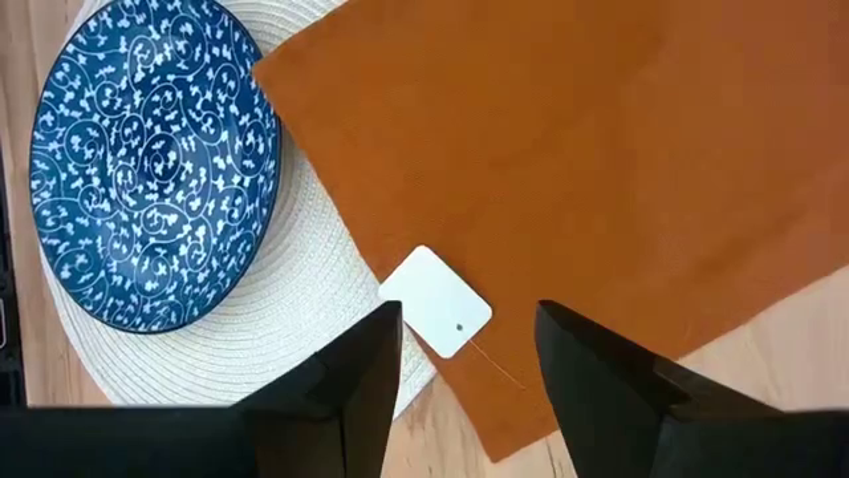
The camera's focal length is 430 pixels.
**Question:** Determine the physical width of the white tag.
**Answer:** 0.050 meters

